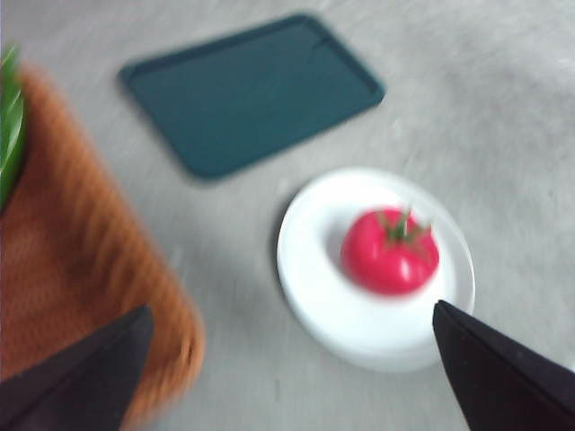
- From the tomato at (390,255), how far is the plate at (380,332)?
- 7.8 centimetres.
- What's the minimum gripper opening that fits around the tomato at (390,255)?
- 7.3 centimetres.
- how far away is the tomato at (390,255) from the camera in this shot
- 31.6 centimetres.
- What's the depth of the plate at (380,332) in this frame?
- 35.1 centimetres.
